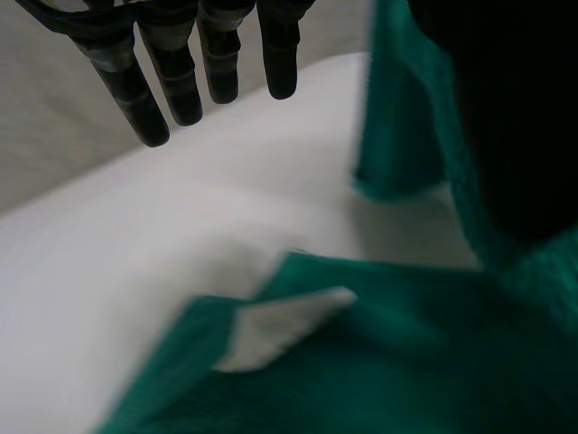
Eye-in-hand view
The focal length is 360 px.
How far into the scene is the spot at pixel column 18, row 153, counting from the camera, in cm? Close to 50.6 centimetres.
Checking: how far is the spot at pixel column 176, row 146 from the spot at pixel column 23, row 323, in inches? I'd say 14.0 inches.
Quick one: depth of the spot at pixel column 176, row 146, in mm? Its depth is about 576 millimetres.
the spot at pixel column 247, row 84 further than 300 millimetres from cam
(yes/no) Yes.
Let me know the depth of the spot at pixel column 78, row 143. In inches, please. Looks like 21.9 inches.
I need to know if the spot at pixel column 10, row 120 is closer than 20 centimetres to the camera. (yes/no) No.
